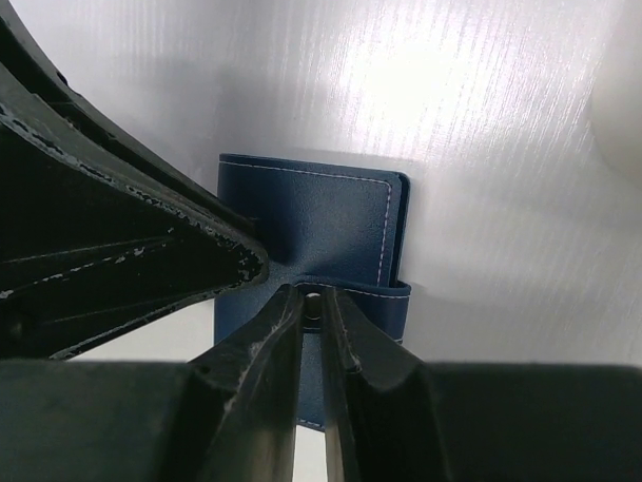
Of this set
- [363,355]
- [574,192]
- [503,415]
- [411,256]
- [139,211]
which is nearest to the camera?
[503,415]

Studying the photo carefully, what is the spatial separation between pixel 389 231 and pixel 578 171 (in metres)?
0.07

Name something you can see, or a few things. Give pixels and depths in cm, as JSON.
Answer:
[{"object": "card holder", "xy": [322, 214], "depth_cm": 16.2}]

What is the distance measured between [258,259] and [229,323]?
5.6 cm

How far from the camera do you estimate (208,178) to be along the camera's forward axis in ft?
0.61

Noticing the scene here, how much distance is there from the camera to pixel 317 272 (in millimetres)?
167

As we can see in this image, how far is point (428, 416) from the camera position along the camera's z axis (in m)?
0.03

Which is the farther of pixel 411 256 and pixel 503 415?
pixel 411 256

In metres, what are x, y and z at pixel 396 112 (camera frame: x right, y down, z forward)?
(0.028, -0.047, 0.155)

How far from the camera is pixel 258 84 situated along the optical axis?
0.556 ft

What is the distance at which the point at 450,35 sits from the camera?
0.14 metres

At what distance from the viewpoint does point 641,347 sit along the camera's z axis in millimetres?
143

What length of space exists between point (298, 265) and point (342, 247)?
0.02 m

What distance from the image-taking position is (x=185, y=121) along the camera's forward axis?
0.18 m

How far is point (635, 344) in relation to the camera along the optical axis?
5.66 inches

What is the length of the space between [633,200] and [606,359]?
57mm

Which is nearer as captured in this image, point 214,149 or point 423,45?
point 423,45

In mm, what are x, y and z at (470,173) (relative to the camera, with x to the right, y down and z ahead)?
(54, -24, 150)
